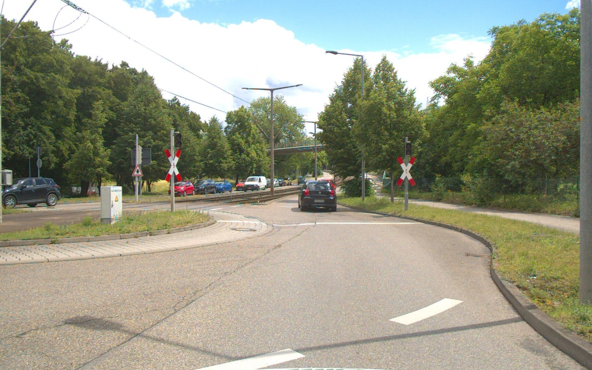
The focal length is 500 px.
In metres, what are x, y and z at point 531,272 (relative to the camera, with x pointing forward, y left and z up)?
(7.69, -3.61, -1.28)

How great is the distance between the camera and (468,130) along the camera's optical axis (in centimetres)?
3172

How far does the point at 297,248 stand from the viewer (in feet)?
37.2

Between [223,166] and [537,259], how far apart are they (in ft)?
200

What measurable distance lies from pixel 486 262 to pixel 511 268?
5.66 feet

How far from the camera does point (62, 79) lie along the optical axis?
42.7m

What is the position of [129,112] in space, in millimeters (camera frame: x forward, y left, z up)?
(48887, 16183, 6666)

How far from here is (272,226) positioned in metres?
16.7

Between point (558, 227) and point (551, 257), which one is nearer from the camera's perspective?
point (551, 257)

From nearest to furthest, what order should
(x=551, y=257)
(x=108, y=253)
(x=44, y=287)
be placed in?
(x=44, y=287), (x=551, y=257), (x=108, y=253)

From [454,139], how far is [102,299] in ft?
99.3

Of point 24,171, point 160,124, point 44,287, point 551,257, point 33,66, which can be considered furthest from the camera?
point 24,171

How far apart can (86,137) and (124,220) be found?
35679 millimetres

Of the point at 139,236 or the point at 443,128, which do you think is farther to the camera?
the point at 443,128

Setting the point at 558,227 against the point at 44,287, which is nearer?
the point at 44,287

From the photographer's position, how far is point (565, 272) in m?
7.49

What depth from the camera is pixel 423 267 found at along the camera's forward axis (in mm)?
9186

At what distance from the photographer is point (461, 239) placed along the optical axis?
13.7 meters

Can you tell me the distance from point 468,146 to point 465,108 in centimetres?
243

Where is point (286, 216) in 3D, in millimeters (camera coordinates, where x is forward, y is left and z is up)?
(20926, 398, -1252)

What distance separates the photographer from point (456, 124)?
3647cm

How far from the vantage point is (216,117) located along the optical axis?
69.8m

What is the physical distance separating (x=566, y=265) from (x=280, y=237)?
719 cm
